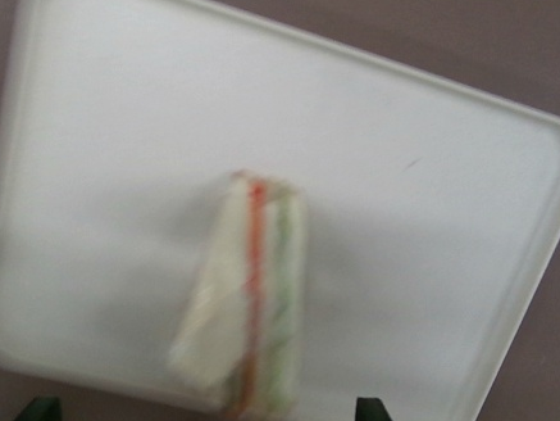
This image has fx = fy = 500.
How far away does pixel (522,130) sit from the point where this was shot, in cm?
Around 34.8 centimeters.
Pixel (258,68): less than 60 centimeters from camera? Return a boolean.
true
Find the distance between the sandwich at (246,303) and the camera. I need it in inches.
Roughly 12.3 inches.
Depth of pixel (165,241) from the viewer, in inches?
Maybe 13.1 inches.
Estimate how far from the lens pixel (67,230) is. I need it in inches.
12.8 inches.
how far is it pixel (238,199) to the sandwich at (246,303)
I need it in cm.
The distance is about 6.7 centimeters.
